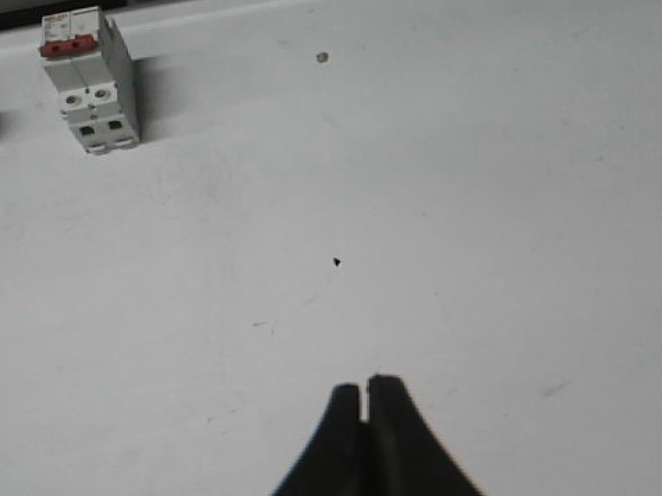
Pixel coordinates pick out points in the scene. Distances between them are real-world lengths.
distance between the point at (176, 376) and the point at (357, 325): 0.101 metres
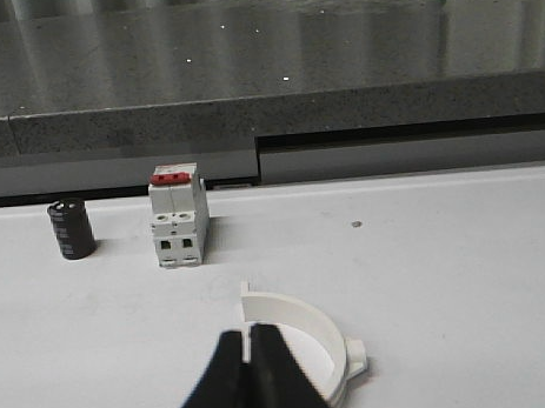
distance between the point at (391, 319) and the point at (512, 142): 0.276 metres
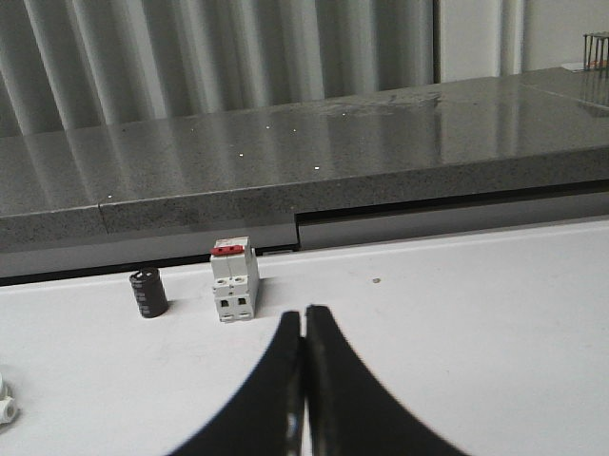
distance between the point at (194, 59) and the point at (254, 34): 0.154 metres
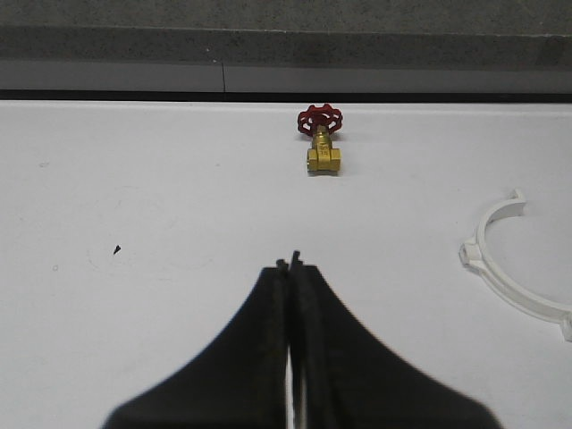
distance between the point at (388, 70) and the point at (58, 251): 0.410 metres
